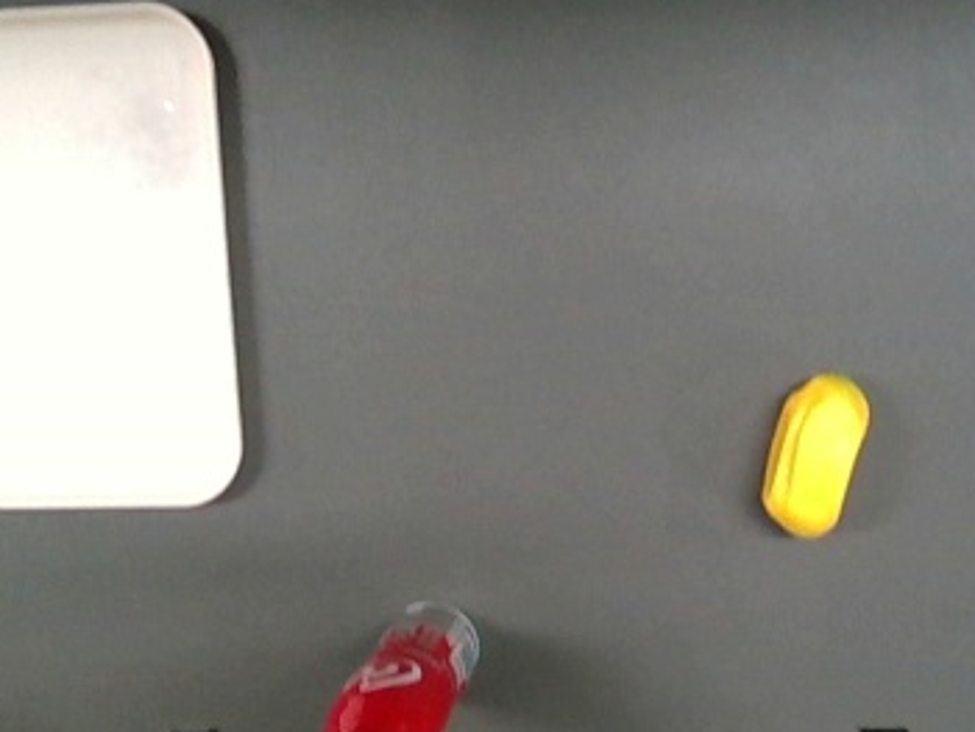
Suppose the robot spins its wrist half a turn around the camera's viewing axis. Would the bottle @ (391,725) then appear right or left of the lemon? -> right
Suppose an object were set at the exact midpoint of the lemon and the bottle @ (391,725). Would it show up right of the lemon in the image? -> no
